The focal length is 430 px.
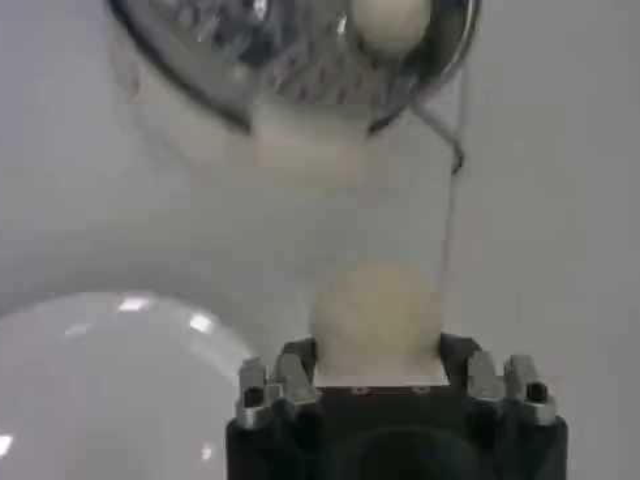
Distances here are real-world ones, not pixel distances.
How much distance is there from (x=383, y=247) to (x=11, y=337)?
383mm

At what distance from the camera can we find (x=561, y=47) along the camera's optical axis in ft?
2.225

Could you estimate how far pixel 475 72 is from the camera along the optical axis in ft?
2.035

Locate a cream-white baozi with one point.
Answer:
(377, 313)

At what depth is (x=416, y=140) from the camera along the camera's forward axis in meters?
0.586

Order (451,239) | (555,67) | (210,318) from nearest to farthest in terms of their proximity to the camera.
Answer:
(210,318) → (451,239) → (555,67)

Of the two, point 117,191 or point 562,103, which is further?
point 562,103

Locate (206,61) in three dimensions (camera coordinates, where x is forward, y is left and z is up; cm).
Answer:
(28.5, 7.2, 11.3)

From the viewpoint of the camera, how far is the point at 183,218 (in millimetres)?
459

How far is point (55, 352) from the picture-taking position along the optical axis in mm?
391

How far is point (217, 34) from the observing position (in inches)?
13.35

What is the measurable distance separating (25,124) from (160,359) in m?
0.245

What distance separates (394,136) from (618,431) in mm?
618

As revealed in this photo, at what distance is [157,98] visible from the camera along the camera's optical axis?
15.40 inches

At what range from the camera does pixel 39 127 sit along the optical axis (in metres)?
0.420

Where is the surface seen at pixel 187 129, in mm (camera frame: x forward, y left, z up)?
(397, 116, 97)

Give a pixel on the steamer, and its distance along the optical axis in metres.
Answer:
(265, 52), 0.358 metres

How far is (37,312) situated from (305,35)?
32.5cm

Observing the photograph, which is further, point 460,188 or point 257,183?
point 460,188
